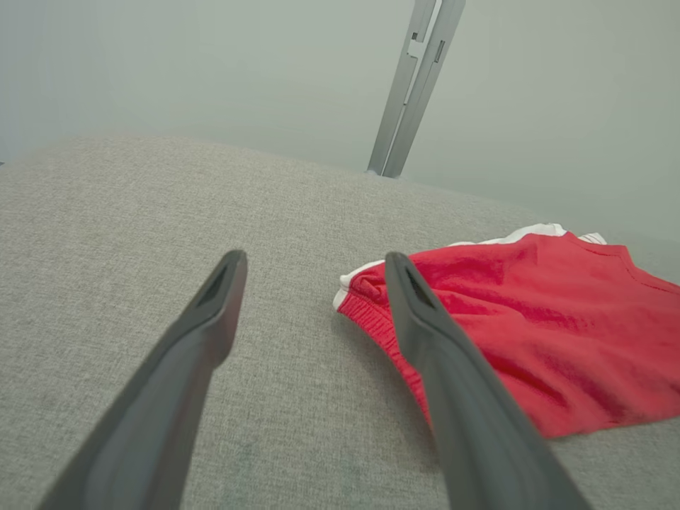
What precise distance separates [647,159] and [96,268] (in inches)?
36.62

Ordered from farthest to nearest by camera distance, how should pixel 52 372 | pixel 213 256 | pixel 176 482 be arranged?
pixel 213 256, pixel 52 372, pixel 176 482

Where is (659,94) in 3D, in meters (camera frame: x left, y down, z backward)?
(-0.572, -0.287, -0.631)

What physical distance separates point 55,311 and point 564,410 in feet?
0.953

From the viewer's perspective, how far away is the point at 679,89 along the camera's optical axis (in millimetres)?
624

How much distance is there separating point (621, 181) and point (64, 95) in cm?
118.4

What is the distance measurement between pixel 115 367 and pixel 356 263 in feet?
0.573

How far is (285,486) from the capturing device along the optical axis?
0.508ft

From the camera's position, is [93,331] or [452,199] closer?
[93,331]

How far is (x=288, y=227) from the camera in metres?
0.289

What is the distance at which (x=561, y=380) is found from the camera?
0.660 feet

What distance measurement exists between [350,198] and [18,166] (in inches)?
13.28

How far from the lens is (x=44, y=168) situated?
29.8 centimetres

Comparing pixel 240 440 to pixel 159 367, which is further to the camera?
pixel 240 440

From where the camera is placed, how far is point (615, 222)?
0.790 m

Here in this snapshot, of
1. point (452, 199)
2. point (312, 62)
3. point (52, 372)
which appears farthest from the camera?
point (312, 62)

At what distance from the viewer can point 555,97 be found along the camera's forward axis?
64.1cm

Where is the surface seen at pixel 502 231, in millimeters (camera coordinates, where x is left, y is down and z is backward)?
(-166, -25, -368)

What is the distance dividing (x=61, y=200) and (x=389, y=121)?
0.573m

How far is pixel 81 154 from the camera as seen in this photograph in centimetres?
32.7

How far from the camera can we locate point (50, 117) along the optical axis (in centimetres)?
68.8

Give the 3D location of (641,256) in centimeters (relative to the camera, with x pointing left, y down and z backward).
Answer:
(-33.5, 0.2, -40.5)

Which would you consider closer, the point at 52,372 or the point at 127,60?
the point at 52,372
